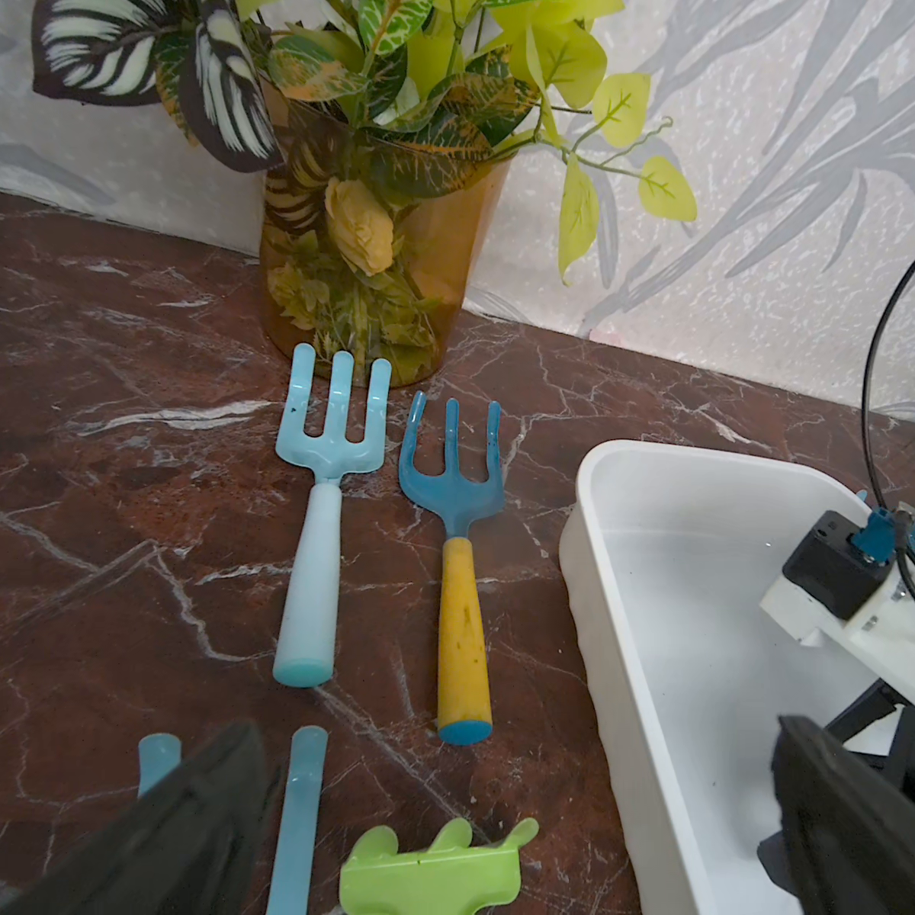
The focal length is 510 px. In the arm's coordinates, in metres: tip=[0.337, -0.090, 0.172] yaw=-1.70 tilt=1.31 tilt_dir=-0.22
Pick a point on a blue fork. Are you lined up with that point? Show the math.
Blue fork: pixel (334, 455)
Where the gripper would land if it went straight down: (378, 898)
Gap right in the picture ~ -0.068 m
Gap up in the picture ~ 0.200 m
Picture right, in the arm's axes = (cos(yaw), sin(yaw)) = (cos(-1.70), sin(-1.70)) = (-0.129, -0.992)
Picture up, in the arm's axes = (-sin(yaw), cos(yaw)) = (0.992, -0.129)
Move = gap right * picture right + gap up * picture up = -0.068 * (-0.129, -0.992) + 0.200 * (0.992, -0.129) = (0.207, 0.042) m
New position = tip + move = (0.337, -0.090) + (0.207, 0.042) = (0.544, -0.048) m
Distance to move = sqrt(0.207**2 + 0.042**2) = 0.211 m
Lined up (within 0.02 m)? 0.211 >= 0.02, so no
